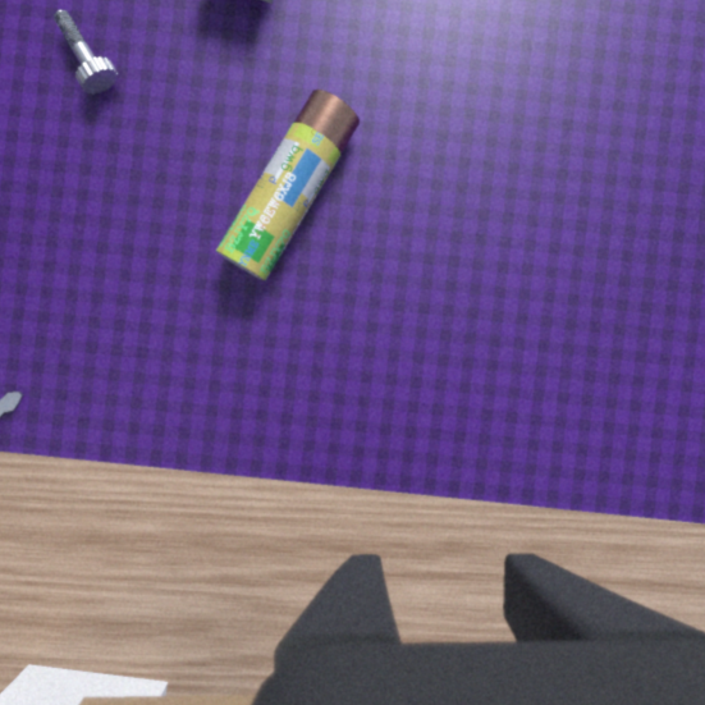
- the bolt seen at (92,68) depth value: 0.227 m.
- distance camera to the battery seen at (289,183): 0.223 m.
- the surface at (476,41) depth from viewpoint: 0.246 m.
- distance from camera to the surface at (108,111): 0.242 m.
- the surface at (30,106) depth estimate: 0.241 m.
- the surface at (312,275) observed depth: 0.244 m.
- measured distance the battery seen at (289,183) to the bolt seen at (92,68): 0.085 m.
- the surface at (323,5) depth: 0.244 m.
